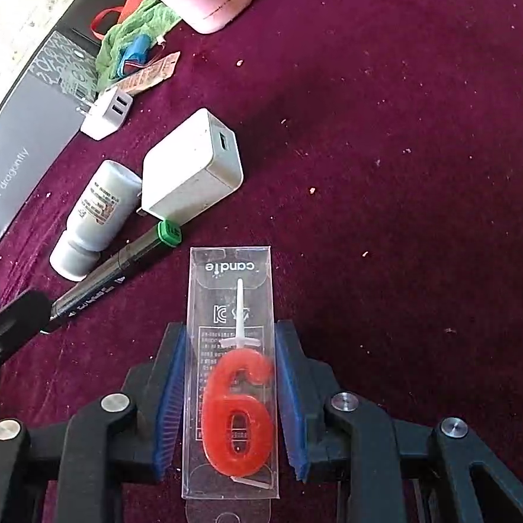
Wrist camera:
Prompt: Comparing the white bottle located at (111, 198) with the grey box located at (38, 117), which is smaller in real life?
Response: The white bottle.

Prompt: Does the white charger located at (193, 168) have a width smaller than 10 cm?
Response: Yes.

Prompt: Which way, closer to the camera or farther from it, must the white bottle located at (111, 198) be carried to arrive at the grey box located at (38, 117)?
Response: Farther.

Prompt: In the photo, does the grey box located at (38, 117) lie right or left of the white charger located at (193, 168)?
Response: Left.

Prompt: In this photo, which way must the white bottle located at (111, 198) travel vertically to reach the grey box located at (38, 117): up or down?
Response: Up.

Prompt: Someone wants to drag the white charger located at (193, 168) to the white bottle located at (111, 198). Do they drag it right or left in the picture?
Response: Left.

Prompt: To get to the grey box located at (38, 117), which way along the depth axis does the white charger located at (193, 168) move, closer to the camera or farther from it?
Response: Farther.

